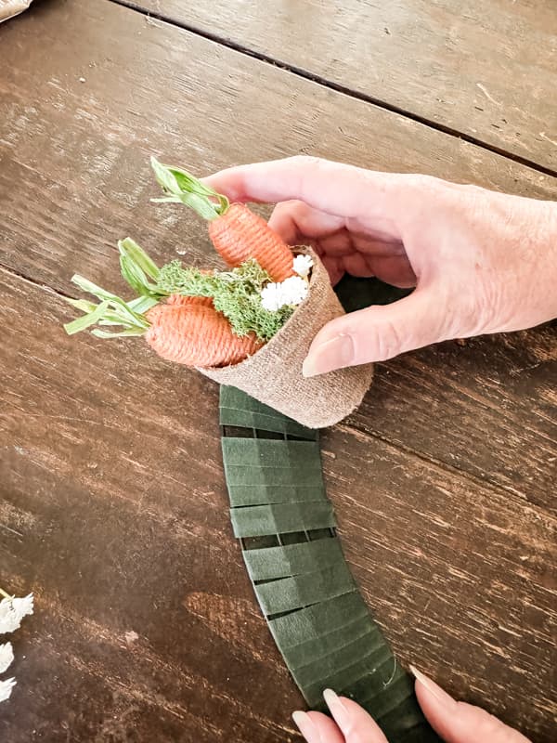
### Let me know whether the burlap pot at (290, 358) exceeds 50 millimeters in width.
Yes.

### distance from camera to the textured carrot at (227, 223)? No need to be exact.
Approx. 403 millimeters.

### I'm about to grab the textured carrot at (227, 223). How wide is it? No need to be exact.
Approx. 22 millimeters.

